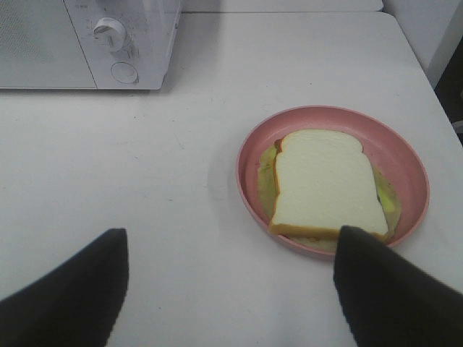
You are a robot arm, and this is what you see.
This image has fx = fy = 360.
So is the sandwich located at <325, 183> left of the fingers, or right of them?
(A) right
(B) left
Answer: A
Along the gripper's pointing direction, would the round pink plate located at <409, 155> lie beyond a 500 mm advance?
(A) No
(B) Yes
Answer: A
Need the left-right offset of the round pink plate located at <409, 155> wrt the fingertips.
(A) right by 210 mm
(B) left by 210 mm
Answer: A
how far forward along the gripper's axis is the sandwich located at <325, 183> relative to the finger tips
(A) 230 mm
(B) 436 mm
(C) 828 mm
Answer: A
